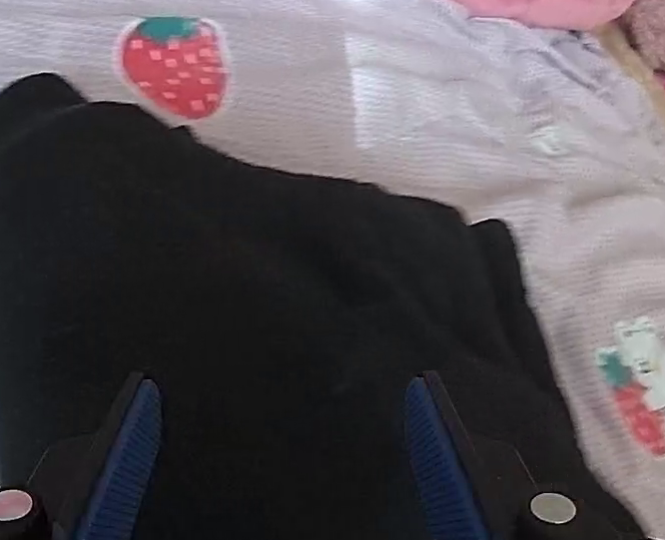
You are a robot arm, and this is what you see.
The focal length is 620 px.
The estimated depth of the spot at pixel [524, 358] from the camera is 24.0 cm.
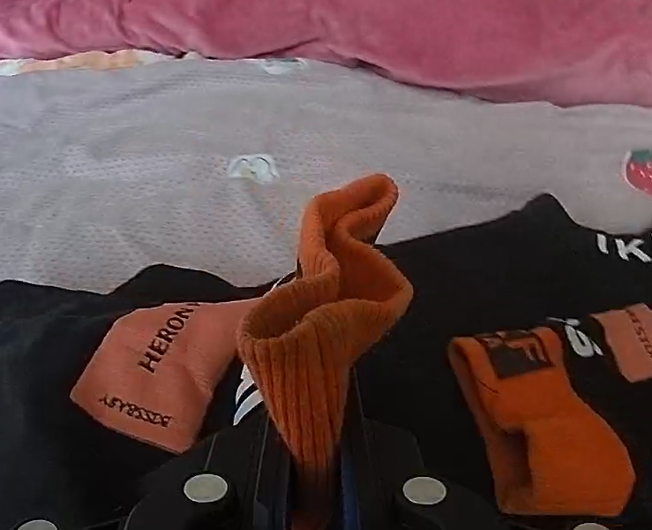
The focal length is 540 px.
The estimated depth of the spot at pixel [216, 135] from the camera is 38.6 cm.
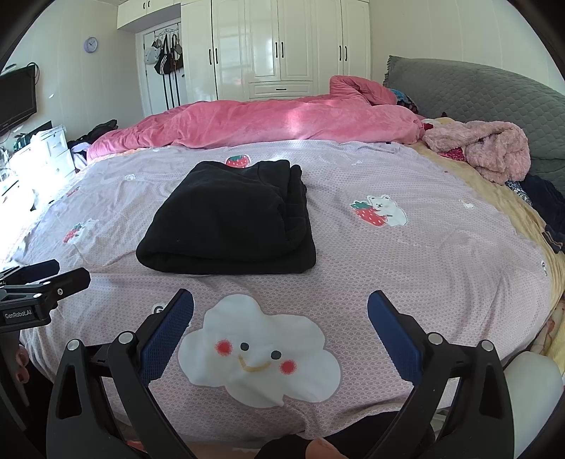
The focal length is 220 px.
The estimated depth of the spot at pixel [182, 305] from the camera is 9.5 cm.
